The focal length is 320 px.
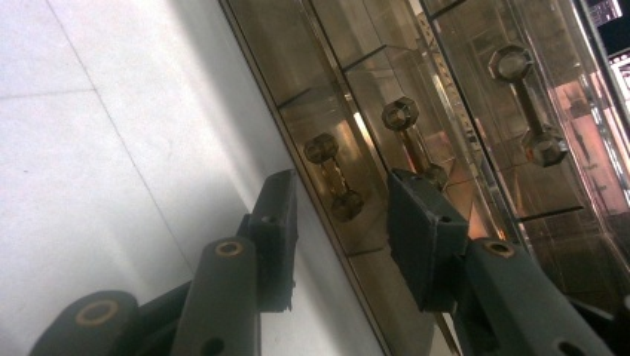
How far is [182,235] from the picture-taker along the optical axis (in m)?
0.092

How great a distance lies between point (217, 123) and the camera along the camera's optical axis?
11.4cm

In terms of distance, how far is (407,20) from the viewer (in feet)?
0.337

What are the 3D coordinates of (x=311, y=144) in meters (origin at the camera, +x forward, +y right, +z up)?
(0.130, -0.001, 0.013)

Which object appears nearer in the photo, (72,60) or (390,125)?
(72,60)

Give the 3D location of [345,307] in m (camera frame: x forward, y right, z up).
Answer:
(0.139, 0.013, -0.056)

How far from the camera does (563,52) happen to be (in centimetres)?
8.6

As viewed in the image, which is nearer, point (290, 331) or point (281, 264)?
point (281, 264)

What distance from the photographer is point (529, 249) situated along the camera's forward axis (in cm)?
10.6

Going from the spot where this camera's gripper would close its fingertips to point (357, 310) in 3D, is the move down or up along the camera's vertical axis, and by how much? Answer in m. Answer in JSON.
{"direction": "down", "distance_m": 0.053}

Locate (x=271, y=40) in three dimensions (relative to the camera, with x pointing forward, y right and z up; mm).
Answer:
(129, -17, 55)

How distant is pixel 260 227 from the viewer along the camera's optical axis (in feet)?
0.237

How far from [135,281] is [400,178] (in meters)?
0.074

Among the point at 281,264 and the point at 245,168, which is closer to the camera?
the point at 281,264

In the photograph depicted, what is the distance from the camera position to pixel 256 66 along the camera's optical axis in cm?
13.4

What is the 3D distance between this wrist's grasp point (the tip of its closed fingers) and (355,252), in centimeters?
3.8

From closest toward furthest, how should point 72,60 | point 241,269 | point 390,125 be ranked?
point 241,269 < point 72,60 < point 390,125

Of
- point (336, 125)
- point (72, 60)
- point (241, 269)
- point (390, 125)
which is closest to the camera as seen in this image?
point (241, 269)

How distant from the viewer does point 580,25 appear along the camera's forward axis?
83mm

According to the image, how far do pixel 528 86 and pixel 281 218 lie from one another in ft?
0.253

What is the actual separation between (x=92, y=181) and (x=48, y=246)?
0.057 ft

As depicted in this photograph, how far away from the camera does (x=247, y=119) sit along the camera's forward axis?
0.126 meters

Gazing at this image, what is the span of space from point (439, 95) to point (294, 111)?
56 millimetres

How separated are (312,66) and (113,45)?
0.065 metres

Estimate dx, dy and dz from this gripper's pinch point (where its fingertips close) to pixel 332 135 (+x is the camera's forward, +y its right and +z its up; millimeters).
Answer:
(15, -2, 23)

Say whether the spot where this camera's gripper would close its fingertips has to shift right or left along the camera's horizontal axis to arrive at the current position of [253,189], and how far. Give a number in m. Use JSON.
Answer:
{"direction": "left", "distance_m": 0.031}

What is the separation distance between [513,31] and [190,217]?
10.7 centimetres
